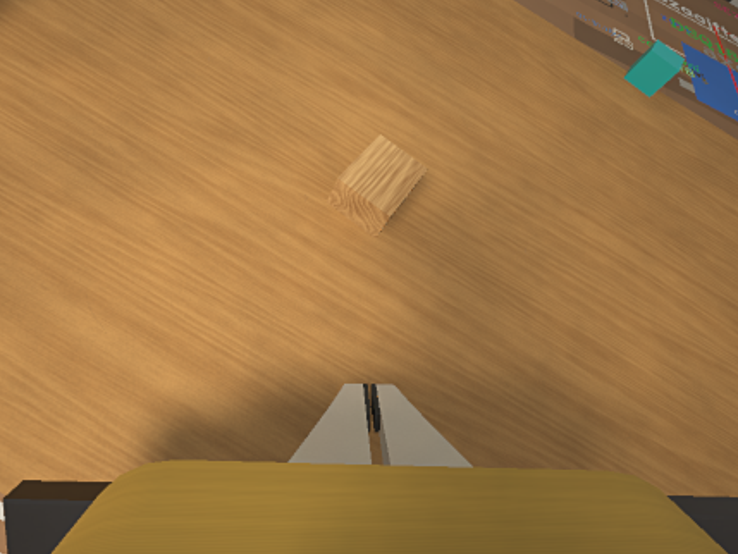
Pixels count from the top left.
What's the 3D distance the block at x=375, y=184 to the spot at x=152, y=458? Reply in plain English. A string stretched from the block at x=375, y=184 to the spot at x=152, y=458 would measure 4.7 in.
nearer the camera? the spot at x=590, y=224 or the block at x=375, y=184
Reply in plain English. Of the spot at x=590, y=224 and the block at x=375, y=184, the one in front from the camera's view is the block at x=375, y=184.
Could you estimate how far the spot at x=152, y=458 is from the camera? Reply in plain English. From the viewpoint of this photo, the spot at x=152, y=458 is 4.7 in away.
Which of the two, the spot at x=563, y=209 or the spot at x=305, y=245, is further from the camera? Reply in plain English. Between the spot at x=563, y=209 and the spot at x=305, y=245, the more distant from the lens is the spot at x=563, y=209.
